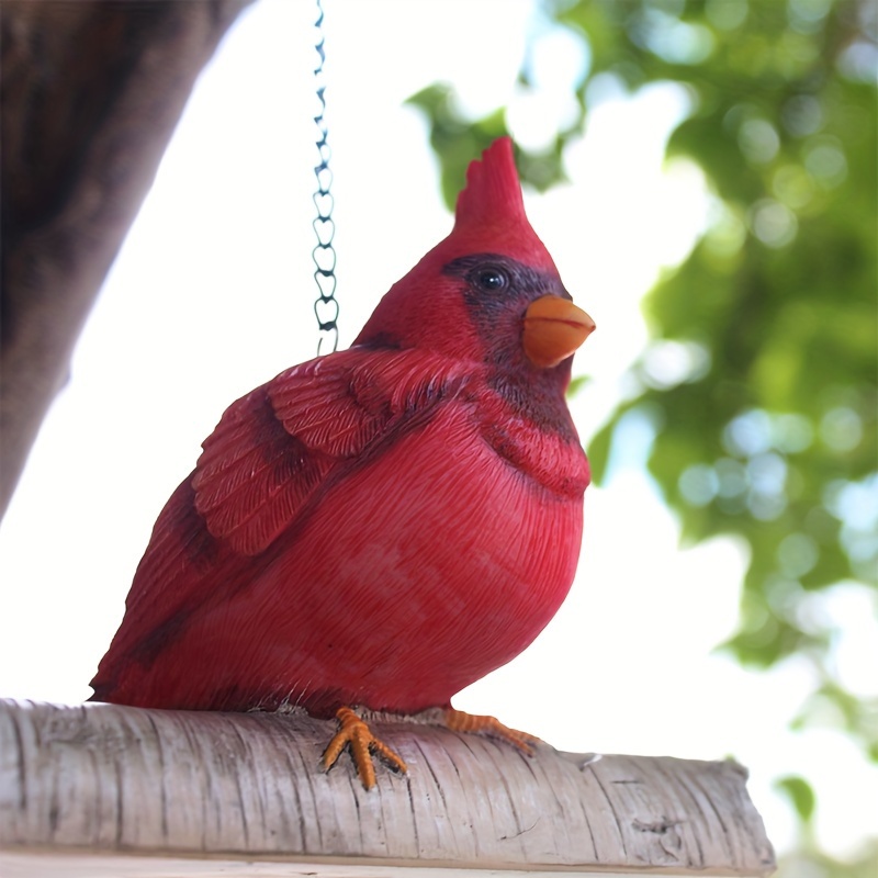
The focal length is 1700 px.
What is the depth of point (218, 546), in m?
0.41
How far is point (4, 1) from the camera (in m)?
0.37
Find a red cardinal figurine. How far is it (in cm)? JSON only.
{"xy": [381, 503], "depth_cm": 40.4}
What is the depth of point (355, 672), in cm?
41.1
